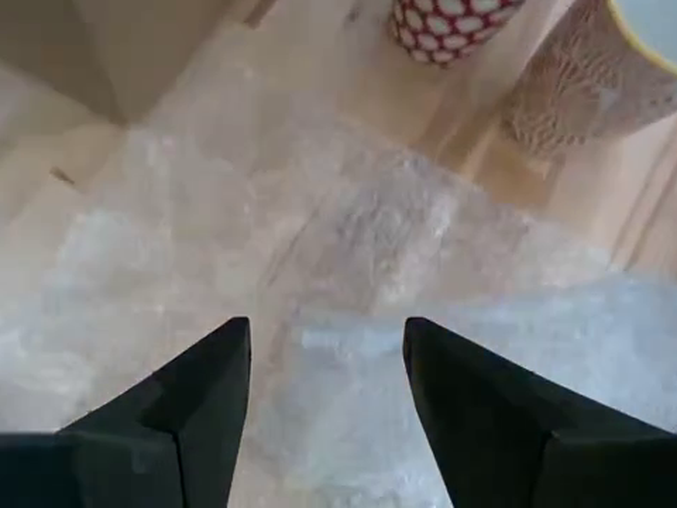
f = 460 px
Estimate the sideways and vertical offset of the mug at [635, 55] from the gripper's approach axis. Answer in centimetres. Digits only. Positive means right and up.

15.4, 7.3

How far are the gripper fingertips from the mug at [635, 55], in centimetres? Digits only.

22.2

